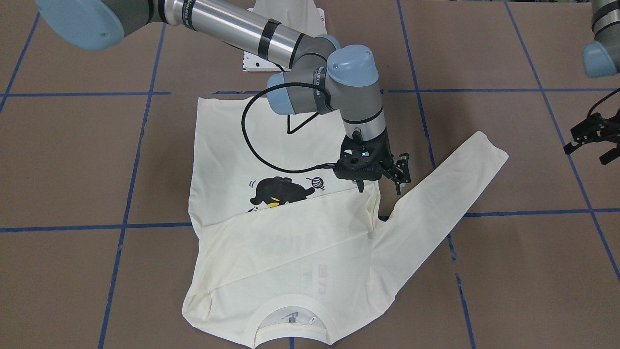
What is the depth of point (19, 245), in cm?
77.9
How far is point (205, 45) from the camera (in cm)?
106.0
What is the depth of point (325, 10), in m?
1.144
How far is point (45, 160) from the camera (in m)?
0.875
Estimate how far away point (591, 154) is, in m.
0.964
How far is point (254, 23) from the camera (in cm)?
65.3
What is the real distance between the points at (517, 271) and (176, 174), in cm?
88.7
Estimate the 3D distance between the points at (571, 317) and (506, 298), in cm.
15.1
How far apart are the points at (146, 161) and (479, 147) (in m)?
0.910
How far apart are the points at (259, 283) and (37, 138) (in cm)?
71.9
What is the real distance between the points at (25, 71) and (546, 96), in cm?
156.9
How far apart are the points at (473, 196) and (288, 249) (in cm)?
50.6
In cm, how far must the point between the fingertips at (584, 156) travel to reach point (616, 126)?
10.5
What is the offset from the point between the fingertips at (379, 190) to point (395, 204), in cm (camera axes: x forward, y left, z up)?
12.3, -6.6, -4.0
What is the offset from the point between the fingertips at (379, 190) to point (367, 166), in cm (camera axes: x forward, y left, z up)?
-17.4, 5.7, 4.7
